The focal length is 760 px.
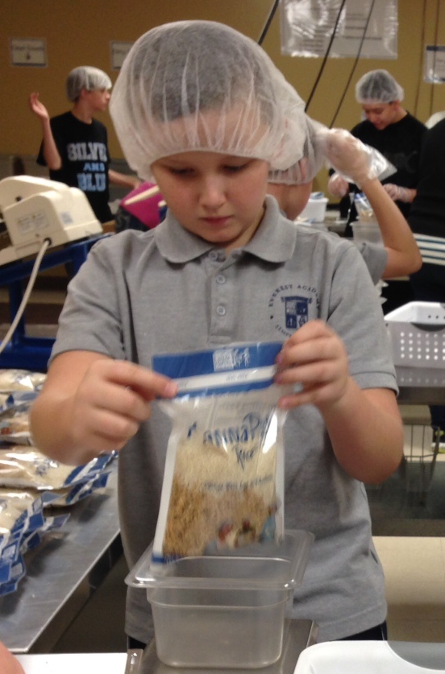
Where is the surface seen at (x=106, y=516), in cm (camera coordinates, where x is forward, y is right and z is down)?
(125, -19, 30)

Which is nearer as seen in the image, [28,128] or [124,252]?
[124,252]

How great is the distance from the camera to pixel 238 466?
576 mm

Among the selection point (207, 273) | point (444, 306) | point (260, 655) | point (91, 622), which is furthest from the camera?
point (444, 306)

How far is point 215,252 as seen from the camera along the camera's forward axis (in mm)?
860

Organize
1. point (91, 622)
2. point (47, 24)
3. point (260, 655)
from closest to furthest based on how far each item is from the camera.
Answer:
1. point (260, 655)
2. point (91, 622)
3. point (47, 24)

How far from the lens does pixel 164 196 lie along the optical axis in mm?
836

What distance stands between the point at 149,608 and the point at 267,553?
28 cm

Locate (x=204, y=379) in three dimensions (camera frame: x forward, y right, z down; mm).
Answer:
(541, -13, 30)

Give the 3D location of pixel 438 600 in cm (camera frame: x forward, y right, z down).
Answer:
(214, 61, 74)

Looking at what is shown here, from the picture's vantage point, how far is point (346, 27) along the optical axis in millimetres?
5730

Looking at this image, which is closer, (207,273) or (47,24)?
(207,273)

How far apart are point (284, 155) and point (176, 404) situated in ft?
1.50

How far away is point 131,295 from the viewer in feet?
2.80

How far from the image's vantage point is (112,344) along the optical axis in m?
0.84

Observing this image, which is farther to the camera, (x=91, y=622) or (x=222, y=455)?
(x=91, y=622)

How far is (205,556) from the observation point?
1.89 ft

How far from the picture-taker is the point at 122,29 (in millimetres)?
5832

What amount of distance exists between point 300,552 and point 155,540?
0.38ft

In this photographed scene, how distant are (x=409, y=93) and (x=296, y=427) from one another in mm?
5524

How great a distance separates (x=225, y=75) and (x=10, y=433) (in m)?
0.77

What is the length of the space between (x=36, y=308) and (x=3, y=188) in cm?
329

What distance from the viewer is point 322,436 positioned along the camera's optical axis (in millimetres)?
817
